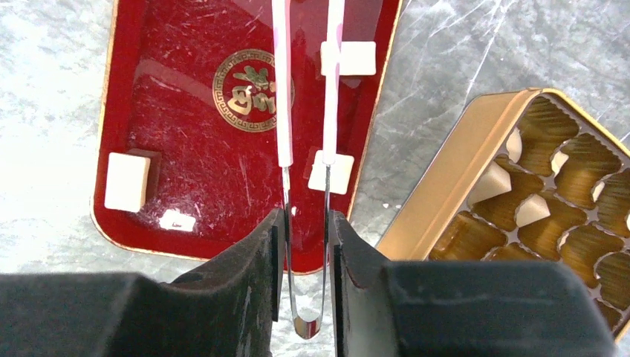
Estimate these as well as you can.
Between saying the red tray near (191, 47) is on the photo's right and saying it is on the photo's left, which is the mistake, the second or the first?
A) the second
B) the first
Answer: B)
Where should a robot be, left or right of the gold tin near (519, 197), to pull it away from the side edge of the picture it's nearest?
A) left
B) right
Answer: A)
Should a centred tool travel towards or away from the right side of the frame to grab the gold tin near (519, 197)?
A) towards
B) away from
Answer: A)
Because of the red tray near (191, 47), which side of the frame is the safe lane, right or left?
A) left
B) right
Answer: B)
